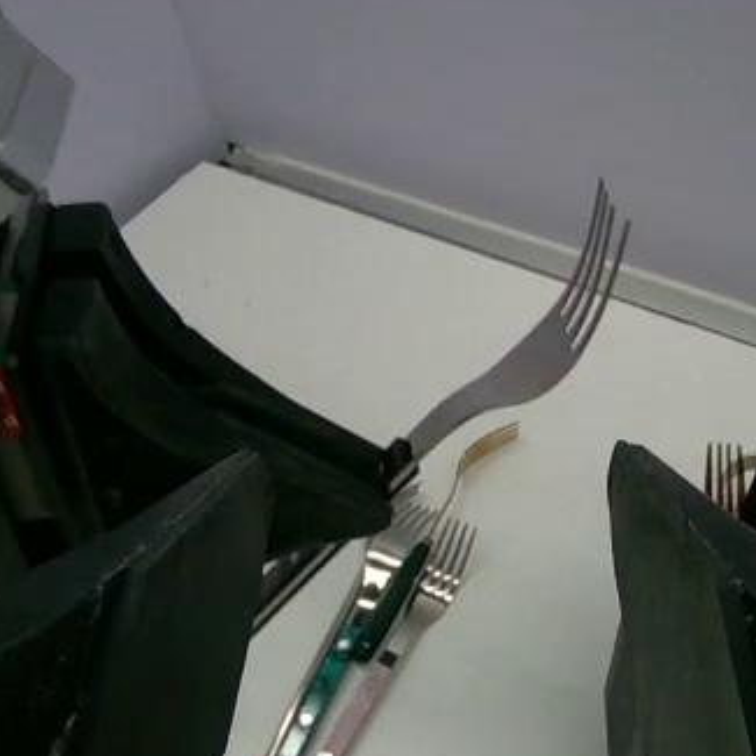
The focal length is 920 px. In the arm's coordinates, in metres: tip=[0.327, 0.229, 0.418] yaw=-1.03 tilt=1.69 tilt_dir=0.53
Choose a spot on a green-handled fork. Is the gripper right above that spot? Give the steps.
Green-handled fork: pixel (331, 666)
Where the gripper would land: below the picture
Gap right in the picture ≈ -0.120 m
Gap up in the picture ≈ 0.167 m
Picture right, in the arm's axes = (cos(yaw), sin(yaw)) = (cos(-1.03), sin(-1.03)) = (0.515, -0.857)
Picture up, in the arm's axes = (-sin(yaw), cos(yaw)) = (0.857, 0.515)
Move = gap right * picture right + gap up * picture up = -0.120 * (0.515, -0.857) + 0.167 * (0.857, 0.515) = (0.081, 0.189) m
New position = tip + move = (0.327, 0.229) + (0.081, 0.189) = (0.408, 0.418) m
Distance to move = sqrt(0.081^2 + 0.189^2) = 0.206 m
Lined up (within 0.02 m)? 0.206 >= 0.02, so no
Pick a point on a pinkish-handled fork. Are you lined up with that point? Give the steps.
Pinkish-handled fork: pixel (354, 722)
Where the gripper would land: below the picture
Gap right in the picture ≈ -0.106 m
Gap up in the picture ≈ 0.136 m
Picture right, in the arm's axes = (cos(yaw), sin(yaw)) = (cos(-1.03), sin(-1.03)) = (0.515, -0.857)
Picture up, in the arm's axes = (-sin(yaw), cos(yaw)) = (0.857, 0.515)
Move = gap right * picture right + gap up * picture up = -0.106 * (0.515, -0.857) + 0.136 * (0.857, 0.515) = (0.062, 0.161) m
New position = tip + move = (0.327, 0.229) + (0.062, 0.161) = (0.389, 0.390) m
Distance to move = sqrt(0.062^2 + 0.161^2) = 0.173 m
Lined up (within 0.02 m)? 0.173 >= 0.02, so no
